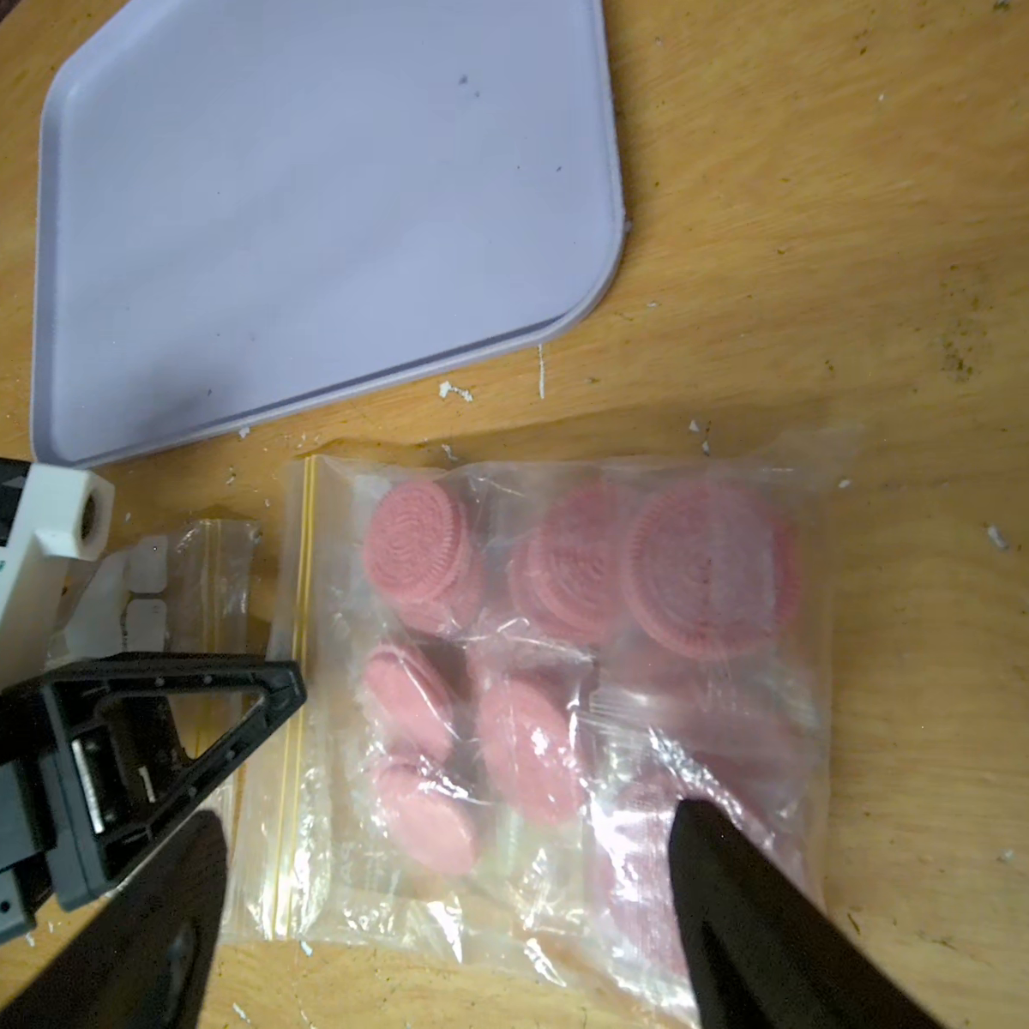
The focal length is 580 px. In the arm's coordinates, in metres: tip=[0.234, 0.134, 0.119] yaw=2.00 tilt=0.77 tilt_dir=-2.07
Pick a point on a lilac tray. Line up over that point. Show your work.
Lilac tray: at (319, 223)
Where the gripper would land: (571, 743)
Gap right in the picture: about -0.128 m
Gap up in the picture: about 0.198 m
Picture right, in the arm's axes = (cos(yaw), sin(yaw)) = (cos(2.00), sin(2.00)) = (-0.416, 0.909)
Picture up, in the arm's axes = (-sin(yaw), cos(yaw)) = (-0.909, -0.416)
Move = gap right * picture right + gap up * picture up = -0.128 * (-0.416, 0.909) + 0.198 * (-0.909, -0.416) = (-0.127, -0.199) m
New position = tip + move = (0.234, 0.134) + (-0.127, -0.199) = (0.107, -0.065) m
Distance to move = sqrt((-0.127)^2 + (-0.199)^2) = 0.236 m
Lined up before the move (within 0.02 m)? 0.236 >= 0.02, so no
